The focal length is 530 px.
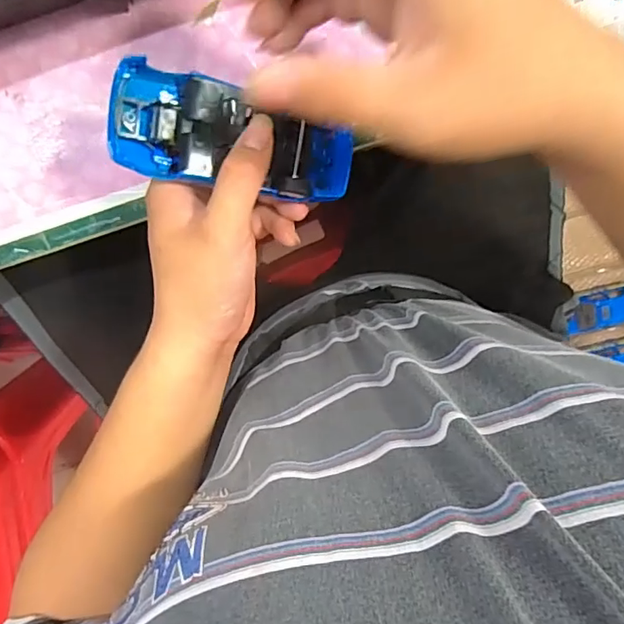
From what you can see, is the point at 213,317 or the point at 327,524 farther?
the point at 213,317

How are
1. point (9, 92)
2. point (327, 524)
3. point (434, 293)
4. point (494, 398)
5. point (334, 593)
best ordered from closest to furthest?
point (334, 593) < point (327, 524) < point (494, 398) < point (9, 92) < point (434, 293)

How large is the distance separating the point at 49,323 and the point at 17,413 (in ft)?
0.85

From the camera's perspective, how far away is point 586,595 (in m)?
0.17

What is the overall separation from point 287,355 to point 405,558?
0.17m

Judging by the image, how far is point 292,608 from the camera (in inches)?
7.64

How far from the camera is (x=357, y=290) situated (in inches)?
16.85

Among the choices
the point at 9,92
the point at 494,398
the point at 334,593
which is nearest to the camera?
the point at 334,593

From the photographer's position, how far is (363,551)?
20.9 centimetres

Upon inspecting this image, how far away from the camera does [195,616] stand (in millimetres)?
205

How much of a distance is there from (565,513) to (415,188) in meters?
0.37

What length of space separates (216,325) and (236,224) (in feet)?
0.18

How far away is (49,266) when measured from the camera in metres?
0.47

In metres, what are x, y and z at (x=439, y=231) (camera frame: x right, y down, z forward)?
(0.113, -0.072, 0.488)

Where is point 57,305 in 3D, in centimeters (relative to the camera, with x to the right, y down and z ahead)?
(-24.0, -0.6, 48.5)

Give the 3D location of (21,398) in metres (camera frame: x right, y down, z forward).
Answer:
(-0.396, 0.118, 0.698)

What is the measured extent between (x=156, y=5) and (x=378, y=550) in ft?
1.14

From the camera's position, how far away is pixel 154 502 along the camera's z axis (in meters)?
0.31

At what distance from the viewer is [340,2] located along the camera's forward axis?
230 millimetres

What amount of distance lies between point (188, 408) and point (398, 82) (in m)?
0.20

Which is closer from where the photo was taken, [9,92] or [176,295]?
[176,295]

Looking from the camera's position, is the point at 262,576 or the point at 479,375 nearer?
the point at 262,576

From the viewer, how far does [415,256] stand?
0.51 m
